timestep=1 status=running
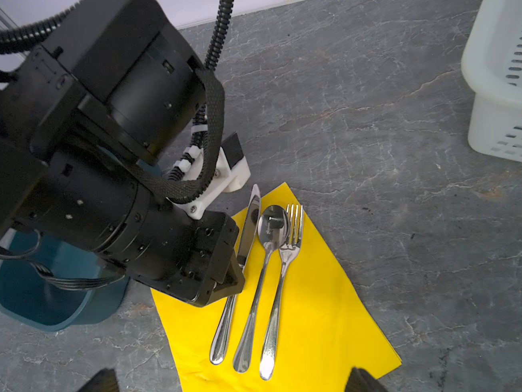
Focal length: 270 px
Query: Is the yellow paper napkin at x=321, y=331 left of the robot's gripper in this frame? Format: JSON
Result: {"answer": false}
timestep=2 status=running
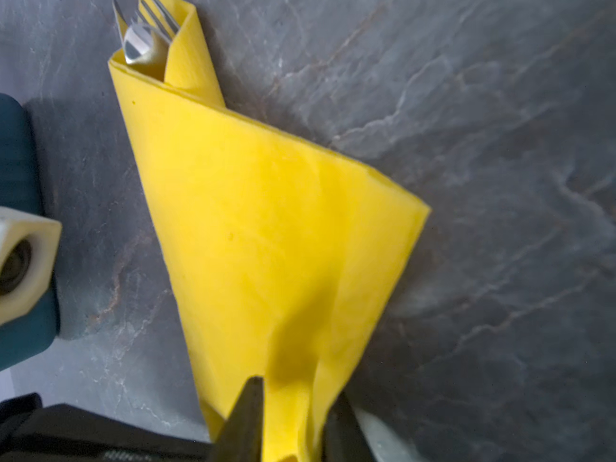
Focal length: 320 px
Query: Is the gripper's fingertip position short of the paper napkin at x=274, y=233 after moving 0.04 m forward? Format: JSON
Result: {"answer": false}
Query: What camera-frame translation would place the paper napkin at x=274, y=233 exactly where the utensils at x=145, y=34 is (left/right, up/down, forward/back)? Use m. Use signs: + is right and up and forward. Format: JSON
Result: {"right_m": -0.050, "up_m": 0.069, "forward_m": 0.023}
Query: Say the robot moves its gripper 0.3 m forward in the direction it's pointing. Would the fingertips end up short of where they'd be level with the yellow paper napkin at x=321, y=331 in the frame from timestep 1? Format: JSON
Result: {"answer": false}
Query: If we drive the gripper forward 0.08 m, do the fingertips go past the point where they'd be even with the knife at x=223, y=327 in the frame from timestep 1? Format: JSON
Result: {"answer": false}
